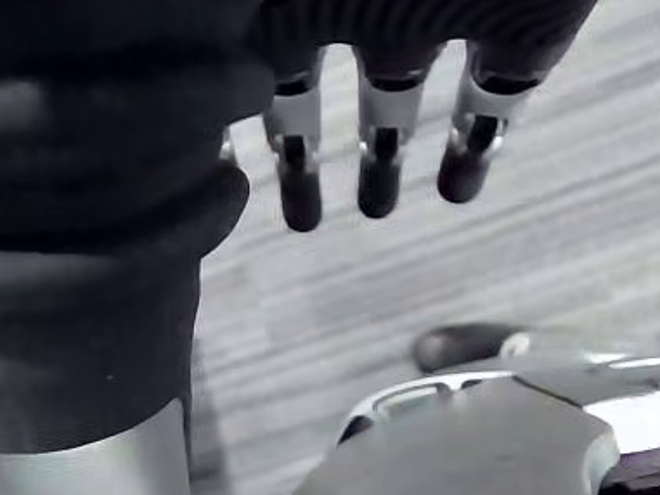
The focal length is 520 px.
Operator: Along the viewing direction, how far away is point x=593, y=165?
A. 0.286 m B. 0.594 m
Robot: B
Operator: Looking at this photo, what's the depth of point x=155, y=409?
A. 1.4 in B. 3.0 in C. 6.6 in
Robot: B
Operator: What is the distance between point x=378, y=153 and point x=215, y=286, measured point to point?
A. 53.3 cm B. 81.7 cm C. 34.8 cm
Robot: A
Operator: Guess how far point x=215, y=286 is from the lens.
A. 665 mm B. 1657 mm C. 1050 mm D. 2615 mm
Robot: A
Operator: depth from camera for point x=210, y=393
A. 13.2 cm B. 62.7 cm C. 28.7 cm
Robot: B
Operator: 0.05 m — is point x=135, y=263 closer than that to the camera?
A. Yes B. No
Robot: B
